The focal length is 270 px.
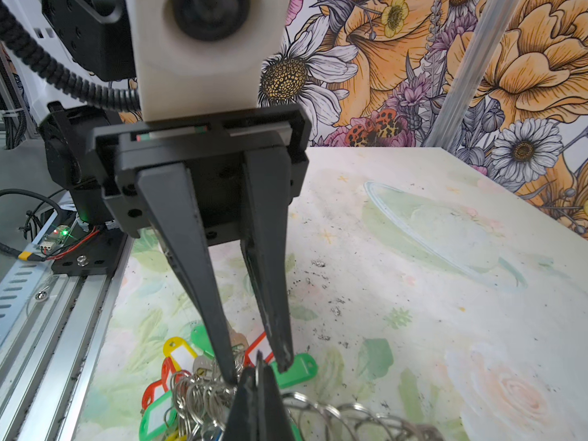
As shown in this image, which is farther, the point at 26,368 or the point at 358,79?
the point at 358,79

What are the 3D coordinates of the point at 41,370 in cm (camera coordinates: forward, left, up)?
(21.1, 22.6, -12.6)

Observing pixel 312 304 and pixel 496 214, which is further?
pixel 496 214

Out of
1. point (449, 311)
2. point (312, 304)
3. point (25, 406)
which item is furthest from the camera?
point (449, 311)

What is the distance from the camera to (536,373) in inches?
11.81

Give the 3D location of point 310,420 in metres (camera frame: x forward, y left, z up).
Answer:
(0.223, -0.012, -0.153)

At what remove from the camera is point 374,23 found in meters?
0.617

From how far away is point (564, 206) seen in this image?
0.579 metres

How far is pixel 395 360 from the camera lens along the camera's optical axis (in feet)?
0.920

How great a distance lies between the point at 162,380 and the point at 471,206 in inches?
22.09

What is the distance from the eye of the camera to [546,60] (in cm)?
60.5

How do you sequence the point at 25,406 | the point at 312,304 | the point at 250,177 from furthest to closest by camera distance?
the point at 312,304 > the point at 25,406 > the point at 250,177

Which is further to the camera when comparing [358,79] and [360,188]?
[358,79]

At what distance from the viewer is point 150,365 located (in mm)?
230

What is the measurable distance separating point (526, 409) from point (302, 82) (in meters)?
0.615

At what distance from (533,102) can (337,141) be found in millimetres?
385

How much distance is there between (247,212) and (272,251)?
0.023 m

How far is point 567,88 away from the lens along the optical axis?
576mm

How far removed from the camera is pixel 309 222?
1.424 ft

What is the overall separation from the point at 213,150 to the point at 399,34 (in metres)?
0.691

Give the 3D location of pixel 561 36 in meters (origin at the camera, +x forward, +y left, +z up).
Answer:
(0.583, -0.480, 0.315)

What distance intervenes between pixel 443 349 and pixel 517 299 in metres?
0.146

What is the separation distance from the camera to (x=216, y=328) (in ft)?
0.309
